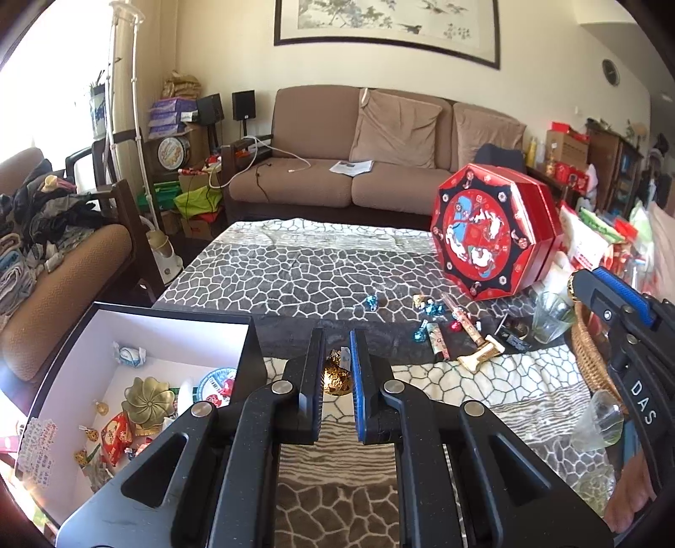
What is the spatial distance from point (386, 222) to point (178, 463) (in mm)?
1235

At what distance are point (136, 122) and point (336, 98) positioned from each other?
3.870ft

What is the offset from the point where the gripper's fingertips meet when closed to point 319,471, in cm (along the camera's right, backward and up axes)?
(-1.8, -10.2, -19.4)

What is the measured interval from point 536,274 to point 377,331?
337mm

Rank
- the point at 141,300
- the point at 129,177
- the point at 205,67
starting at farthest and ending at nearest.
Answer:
the point at 205,67
the point at 129,177
the point at 141,300

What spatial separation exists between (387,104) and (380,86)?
30.4 cm

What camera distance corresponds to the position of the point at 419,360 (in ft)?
1.211

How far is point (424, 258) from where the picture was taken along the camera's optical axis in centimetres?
61.3

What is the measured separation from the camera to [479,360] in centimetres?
34.9

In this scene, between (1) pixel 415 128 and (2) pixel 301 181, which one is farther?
(1) pixel 415 128

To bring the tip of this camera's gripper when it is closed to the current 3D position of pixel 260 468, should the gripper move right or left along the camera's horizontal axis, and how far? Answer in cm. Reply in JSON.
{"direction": "left", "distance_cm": 1.7}

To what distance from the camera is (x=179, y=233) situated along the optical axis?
1470 mm

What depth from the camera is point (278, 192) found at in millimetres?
1158

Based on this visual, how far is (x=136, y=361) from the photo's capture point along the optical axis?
30.3cm

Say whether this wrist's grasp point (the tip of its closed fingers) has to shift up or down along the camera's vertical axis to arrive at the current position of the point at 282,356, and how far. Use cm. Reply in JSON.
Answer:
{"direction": "down", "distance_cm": 9.4}

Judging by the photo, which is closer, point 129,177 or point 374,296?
point 374,296

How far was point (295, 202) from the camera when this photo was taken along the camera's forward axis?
1179mm

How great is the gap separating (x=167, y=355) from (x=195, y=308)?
13.2cm

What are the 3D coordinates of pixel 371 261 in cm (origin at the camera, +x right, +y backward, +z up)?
(8.1, -59.5, 2.4)

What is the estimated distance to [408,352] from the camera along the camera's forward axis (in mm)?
383

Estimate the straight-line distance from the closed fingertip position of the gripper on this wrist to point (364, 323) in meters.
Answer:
0.315

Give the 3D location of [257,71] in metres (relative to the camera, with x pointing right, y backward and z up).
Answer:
(-0.577, -1.430, 1.469)

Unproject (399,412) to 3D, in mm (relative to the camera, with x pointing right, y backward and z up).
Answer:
(19, -70, -43)

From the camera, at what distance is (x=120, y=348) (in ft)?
1.036

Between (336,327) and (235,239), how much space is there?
15.84 inches

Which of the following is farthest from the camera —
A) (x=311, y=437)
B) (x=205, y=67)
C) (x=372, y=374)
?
(x=205, y=67)

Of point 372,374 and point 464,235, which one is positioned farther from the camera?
point 464,235
